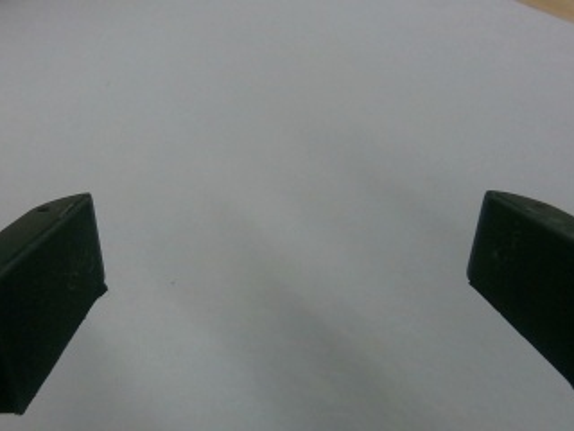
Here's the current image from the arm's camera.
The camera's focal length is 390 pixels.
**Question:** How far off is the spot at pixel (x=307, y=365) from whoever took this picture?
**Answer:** Somewhere near 15.3 cm.

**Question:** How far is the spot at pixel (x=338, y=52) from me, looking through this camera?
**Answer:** Approximately 25.5 cm.

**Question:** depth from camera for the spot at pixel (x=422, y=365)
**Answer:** 15.6 cm, roughly.

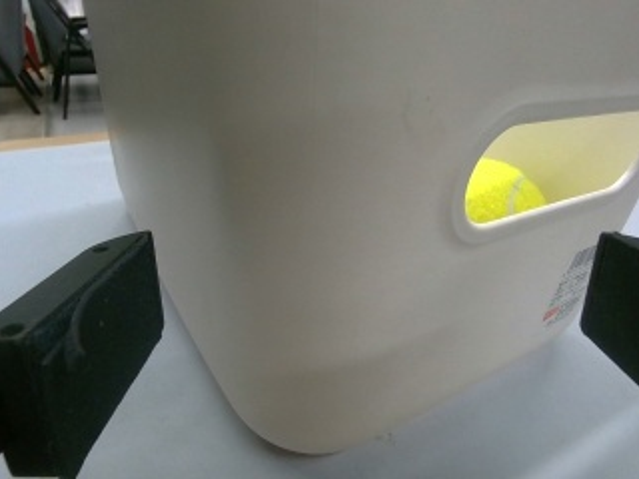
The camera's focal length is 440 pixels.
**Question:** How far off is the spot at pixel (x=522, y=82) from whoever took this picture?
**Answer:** Somewhere near 9.2 cm.

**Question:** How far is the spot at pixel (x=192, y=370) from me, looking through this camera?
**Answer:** Approximately 17.9 cm.

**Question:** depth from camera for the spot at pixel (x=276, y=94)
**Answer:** 7.7 cm, roughly.

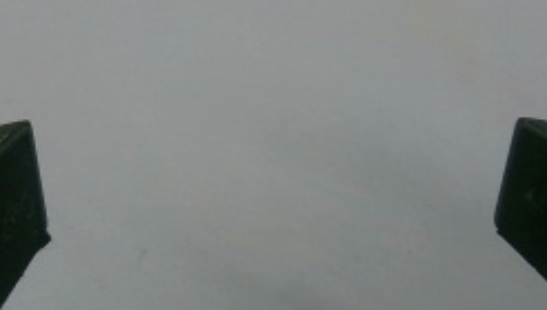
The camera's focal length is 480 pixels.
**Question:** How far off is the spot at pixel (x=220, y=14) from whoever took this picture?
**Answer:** Somewhere near 23.9 cm.

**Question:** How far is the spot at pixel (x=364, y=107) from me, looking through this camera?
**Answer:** Approximately 19.5 cm.

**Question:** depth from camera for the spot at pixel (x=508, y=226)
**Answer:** 9.2 cm, roughly.

